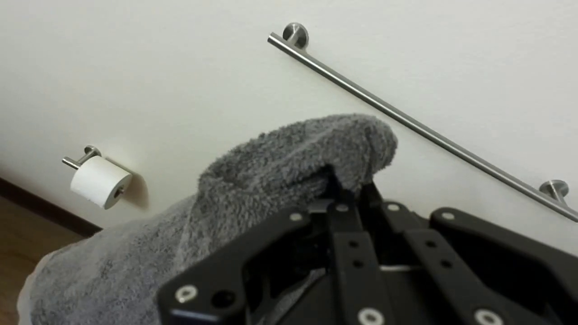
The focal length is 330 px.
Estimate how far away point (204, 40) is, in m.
0.679
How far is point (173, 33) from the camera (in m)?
0.688
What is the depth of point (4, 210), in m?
1.234
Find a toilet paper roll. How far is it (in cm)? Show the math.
Position in the image: (97, 183)
Edge pixels: (90, 200), (111, 163)
Size in pixels = sqrt((111 - 90)^2 + (200 - 163)^2) = 43 px
True size: about 11.5 cm
Distance = focal length * true size / size in pixels = 330 * 11.5 / 43 = 88.3 cm
